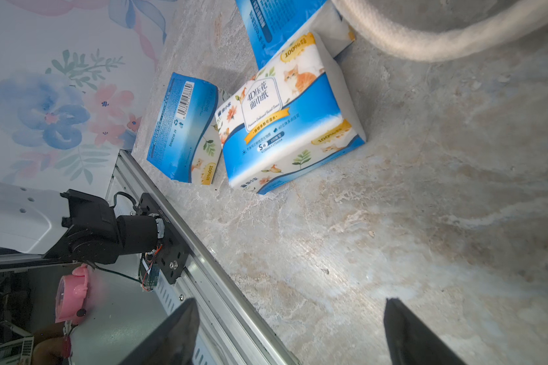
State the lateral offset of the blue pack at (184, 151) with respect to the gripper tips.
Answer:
6.1 in left
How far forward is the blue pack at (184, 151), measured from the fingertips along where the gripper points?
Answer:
About 8.8 in
